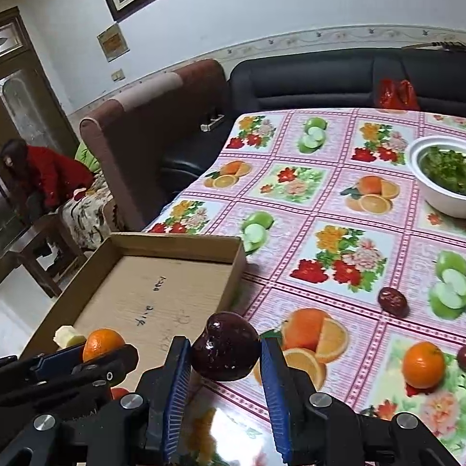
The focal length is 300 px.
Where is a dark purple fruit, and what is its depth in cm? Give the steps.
Location: (225, 347)
Endpoints: (208, 378), (245, 319)
Size in pixels = √((245 - 208)² + (378 - 319)²) = 70 px
Physical size ≈ 3.1 cm
Depth = focal length × physical size / size in pixels = 300 × 3.1 / 70 = 13.3 cm
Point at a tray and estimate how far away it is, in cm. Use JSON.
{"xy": [177, 242], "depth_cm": 35.7}
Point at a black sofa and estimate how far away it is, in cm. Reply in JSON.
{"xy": [381, 73], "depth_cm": 98.5}
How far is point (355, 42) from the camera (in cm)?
111.1
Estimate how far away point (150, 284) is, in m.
0.36
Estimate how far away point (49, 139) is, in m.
2.65
